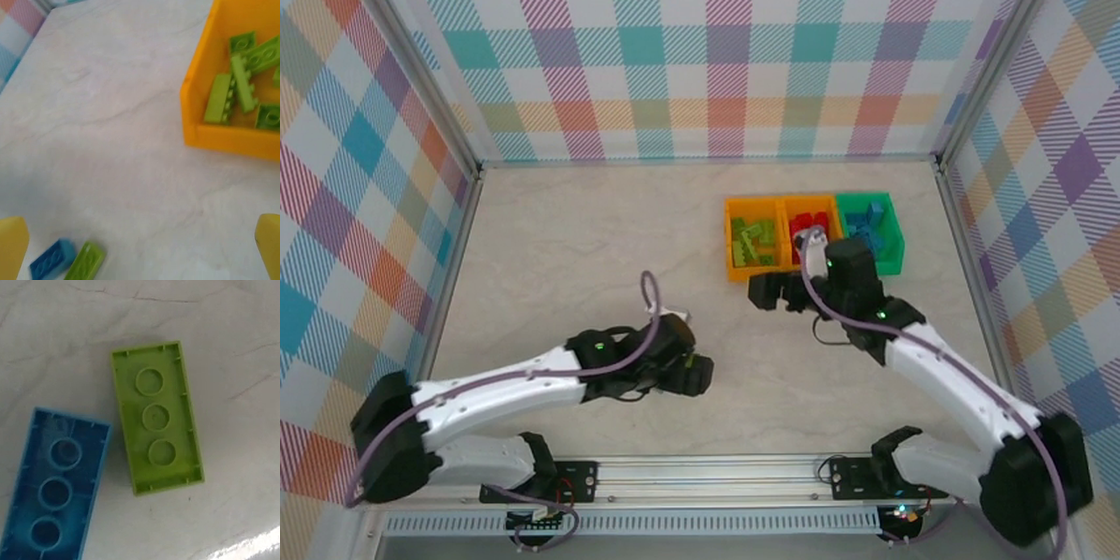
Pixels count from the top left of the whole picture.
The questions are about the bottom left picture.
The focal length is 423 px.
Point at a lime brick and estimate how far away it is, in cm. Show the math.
Pixel: (158, 416)
Edges: (145, 347), (169, 488)
Apparent size = sqrt((169 - 145)**2 + (488 - 347)**2) = 143 px
Actual size ~ 6.4 cm
Distance from the camera = focal length * actual size / apparent size = 423 * 6.4 / 143 = 18.9 cm
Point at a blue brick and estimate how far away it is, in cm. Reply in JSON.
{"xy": [55, 493], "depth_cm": 16.6}
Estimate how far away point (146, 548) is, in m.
0.192
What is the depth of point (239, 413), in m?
0.204
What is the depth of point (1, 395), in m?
0.184
